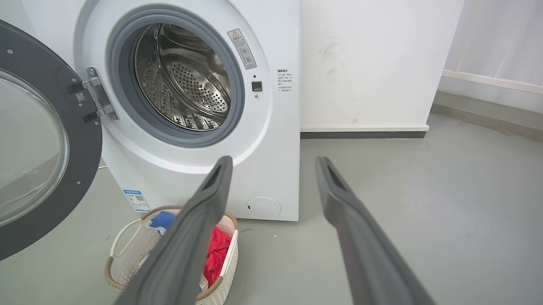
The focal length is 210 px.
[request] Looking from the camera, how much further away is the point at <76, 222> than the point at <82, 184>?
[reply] approximately 11.7 inches
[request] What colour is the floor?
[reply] Grey
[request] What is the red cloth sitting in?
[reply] A laundry basket
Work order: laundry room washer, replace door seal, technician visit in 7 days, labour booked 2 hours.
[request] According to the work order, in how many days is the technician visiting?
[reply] 7 days
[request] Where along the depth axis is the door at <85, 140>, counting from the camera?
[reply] approximately 19.7 inches
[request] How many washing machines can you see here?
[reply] One
